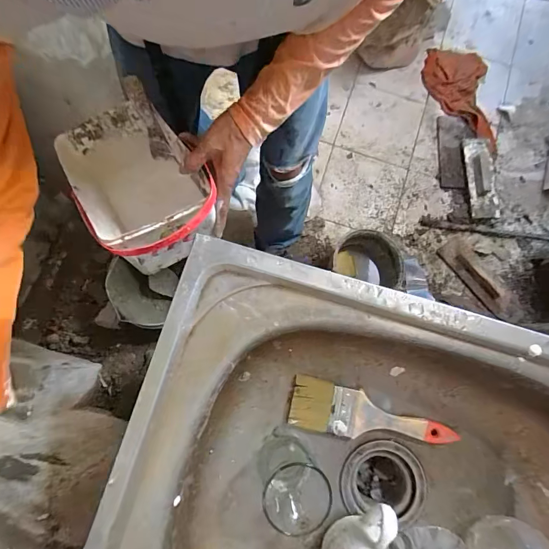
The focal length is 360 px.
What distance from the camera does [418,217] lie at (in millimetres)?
1332

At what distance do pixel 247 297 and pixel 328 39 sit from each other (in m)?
0.334

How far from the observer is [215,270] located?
0.367 metres

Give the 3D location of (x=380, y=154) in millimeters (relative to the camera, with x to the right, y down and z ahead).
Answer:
(407, -463, 1370)

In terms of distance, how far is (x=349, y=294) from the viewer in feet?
1.186

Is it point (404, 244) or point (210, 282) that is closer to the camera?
point (210, 282)

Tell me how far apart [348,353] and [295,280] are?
14.5cm

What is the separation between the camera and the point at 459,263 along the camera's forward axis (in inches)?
51.02

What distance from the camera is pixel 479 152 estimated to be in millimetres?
1354

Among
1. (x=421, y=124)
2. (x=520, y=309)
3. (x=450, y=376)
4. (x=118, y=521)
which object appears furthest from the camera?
(x=421, y=124)

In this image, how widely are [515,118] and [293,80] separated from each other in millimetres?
1432

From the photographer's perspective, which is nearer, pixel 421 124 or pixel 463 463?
pixel 463 463

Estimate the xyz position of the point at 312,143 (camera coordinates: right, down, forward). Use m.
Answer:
(0.075, -0.263, 0.712)

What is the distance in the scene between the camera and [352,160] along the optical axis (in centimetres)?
137.4

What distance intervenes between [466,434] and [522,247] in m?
1.167

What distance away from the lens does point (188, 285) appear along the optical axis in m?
0.358

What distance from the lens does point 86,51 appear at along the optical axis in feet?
3.518

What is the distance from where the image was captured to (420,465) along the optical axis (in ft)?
1.498

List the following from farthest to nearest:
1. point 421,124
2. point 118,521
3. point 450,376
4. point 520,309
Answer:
point 421,124, point 520,309, point 450,376, point 118,521

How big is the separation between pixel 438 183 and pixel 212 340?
126.9cm

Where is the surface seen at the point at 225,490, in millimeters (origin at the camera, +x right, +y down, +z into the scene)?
(-59, 260, 426)

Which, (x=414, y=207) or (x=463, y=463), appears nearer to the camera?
(x=463, y=463)

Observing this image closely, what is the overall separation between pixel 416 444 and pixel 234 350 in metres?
0.282
